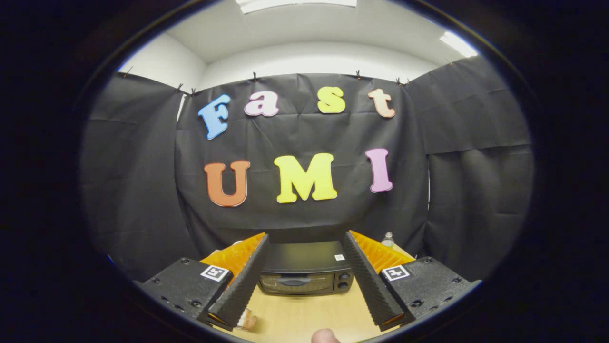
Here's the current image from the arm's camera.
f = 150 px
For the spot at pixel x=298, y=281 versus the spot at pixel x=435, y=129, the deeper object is the spot at pixel x=435, y=129.
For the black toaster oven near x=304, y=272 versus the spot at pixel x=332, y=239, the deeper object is the spot at pixel x=332, y=239.
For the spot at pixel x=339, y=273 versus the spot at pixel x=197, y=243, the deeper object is the spot at pixel x=197, y=243.
